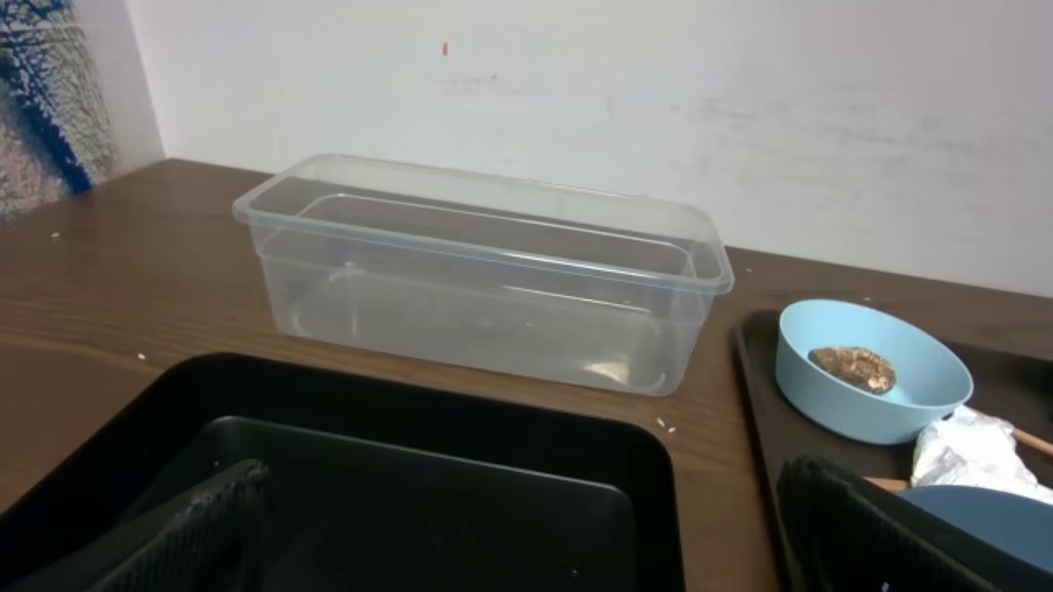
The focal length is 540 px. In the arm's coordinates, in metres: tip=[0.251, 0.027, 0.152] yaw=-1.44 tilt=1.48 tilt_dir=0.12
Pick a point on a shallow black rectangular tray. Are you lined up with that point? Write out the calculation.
Shallow black rectangular tray: at (454, 492)
Going straight down, the gripper lands: below the picture
Error right in the picture ~ -0.019 m
Error up in the picture ~ 0.125 m
Picture right, in the arm's axes = (cos(yaw), sin(yaw)) = (cos(-1.44), sin(-1.44)) = (0.130, -0.991)
Picture up, in the arm's axes = (-sin(yaw), cos(yaw)) = (0.991, 0.130)
Move = error right * picture right + error up * picture up = -0.019 * (0.130, -0.991) + 0.125 * (0.991, 0.130) = (0.121, 0.035) m
Target = tip + move = (0.251, 0.027) + (0.121, 0.035) = (0.372, 0.062) m
Length of the move = sqrt(0.121**2 + 0.035**2) = 0.126 m
Lined up (within 0.02 m)? 0.126 >= 0.02, so no
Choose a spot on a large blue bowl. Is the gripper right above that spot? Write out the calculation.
Large blue bowl: at (886, 418)
Going straight down, the gripper lands: below the picture
Error right in the picture ~ 0.232 m
Error up in the picture ~ 0.172 m
Picture right, in the arm's axes = (cos(yaw), sin(yaw)) = (cos(-1.44), sin(-1.44)) = (0.130, -0.991)
Picture up, in the arm's axes = (-sin(yaw), cos(yaw)) = (0.991, 0.130)
Move = error right * picture right + error up * picture up = 0.232 * (0.130, -0.991) + 0.172 * (0.991, 0.130) = (0.201, -0.208) m
Target = tip + move = (0.251, 0.027) + (0.201, -0.208) = (0.452, -0.181) m
Length of the move = sqrt(0.201**2 + (-0.208)**2) = 0.289 m
Lined up (within 0.02 m)? 0.289 >= 0.02, so no
